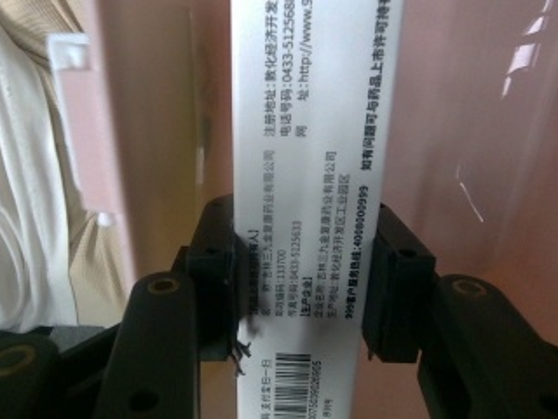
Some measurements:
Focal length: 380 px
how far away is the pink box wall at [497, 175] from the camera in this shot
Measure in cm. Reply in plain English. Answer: In this image, the depth of the pink box wall at [497, 175] is roughly 19.6 centimeters.
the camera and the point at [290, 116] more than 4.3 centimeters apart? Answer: yes
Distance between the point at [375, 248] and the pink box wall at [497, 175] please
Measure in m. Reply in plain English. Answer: A string stretched from the point at [375, 248] to the pink box wall at [497, 175] would measure 0.146 meters.
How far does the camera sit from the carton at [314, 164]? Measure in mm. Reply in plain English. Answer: The depth of the carton at [314, 164] is 75 millimeters.
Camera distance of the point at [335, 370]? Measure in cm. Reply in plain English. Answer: The point at [335, 370] sits 9.3 centimeters from the camera.
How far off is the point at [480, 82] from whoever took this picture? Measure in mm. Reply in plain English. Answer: The point at [480, 82] appears at a camera distance of 179 millimeters.
